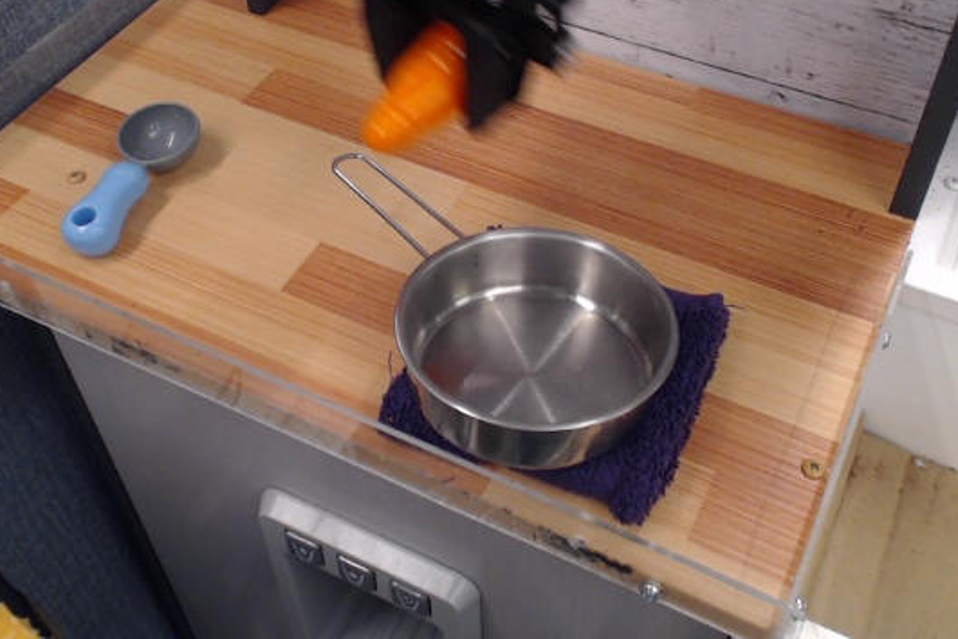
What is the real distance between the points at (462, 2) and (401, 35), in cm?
3.5
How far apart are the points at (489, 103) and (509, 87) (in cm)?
2.1
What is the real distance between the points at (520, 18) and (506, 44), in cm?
1.0
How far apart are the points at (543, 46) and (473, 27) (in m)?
0.026
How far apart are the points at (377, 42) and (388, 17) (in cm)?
1.5
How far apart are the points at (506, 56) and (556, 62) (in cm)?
1.9
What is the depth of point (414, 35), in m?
0.419
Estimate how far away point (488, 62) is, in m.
0.380
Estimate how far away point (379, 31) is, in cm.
40.8
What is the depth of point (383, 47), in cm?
41.3
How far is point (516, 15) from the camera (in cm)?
37.5
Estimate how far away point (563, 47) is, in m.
0.374
